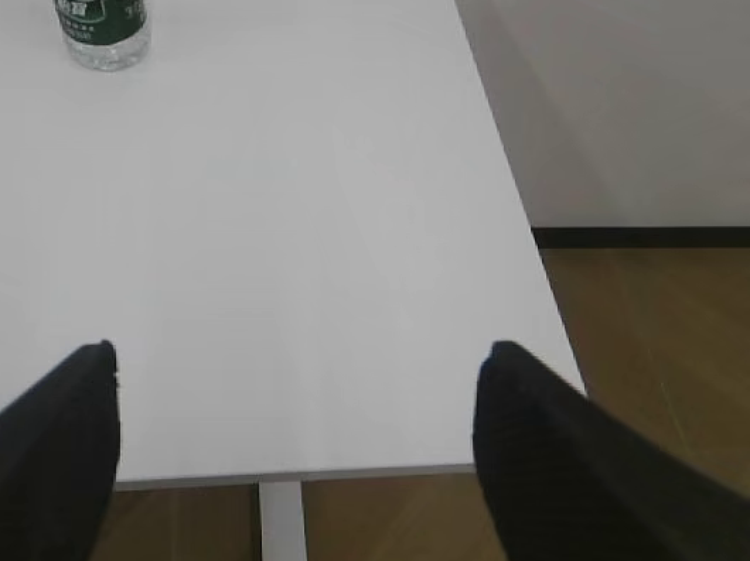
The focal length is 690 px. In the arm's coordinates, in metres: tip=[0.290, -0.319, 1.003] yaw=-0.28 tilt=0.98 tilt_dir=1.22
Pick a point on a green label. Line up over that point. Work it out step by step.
Green label: pixel (101, 10)
Where the gripper would land: (236, 542)
Gap right in the picture ≈ -0.095 m
Gap up in the picture ≈ 0.305 m
Picture right, in the arm's axes = (cos(yaw), sin(yaw)) = (cos(-0.28), sin(-0.28)) = (0.961, -0.276)
Picture up, in the arm's axes = (-sin(yaw), cos(yaw)) = (0.276, 0.961)
Move = gap right × picture right + gap up × picture up = -0.095 × (0.961, -0.276) + 0.305 × (0.276, 0.961) = (-0.007, 0.319) m
Target = tip + move = (0.290, -0.319) + (-0.007, 0.319) = (0.283, 0.000) m
Length of the move = √((-0.007)² + 0.319²) = 0.319 m
Lined up before moving (within 0.02 m)? 0.319 ≥ 0.02, so no
